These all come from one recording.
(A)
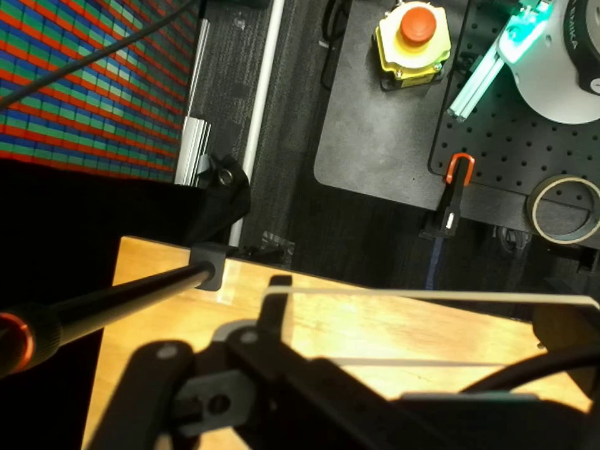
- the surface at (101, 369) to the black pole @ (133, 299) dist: 0.29 meters.
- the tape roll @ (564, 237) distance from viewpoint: 0.54 meters.
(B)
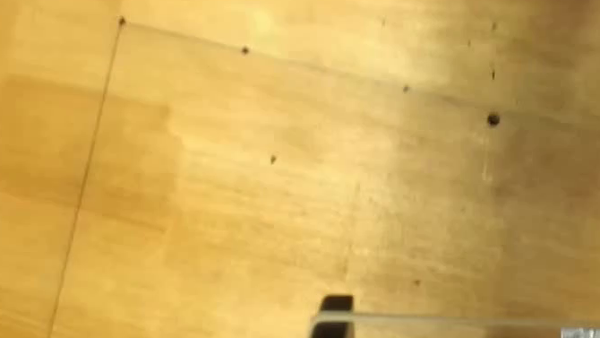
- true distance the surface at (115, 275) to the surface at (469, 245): 0.27 meters.
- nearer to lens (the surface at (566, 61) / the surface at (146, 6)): The surface at (566, 61).
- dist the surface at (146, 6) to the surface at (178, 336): 0.26 meters.
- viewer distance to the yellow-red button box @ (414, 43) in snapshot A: 0.49 meters.
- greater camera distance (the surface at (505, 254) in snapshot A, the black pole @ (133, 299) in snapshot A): The surface at (505, 254) in snapshot A.
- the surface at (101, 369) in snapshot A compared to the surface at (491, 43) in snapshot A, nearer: The surface at (491, 43) in snapshot A.
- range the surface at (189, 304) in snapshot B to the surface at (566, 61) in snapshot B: 0.34 meters.
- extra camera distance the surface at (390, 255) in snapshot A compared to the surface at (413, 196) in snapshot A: 0.84 meters.
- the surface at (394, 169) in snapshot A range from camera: 0.58 meters.
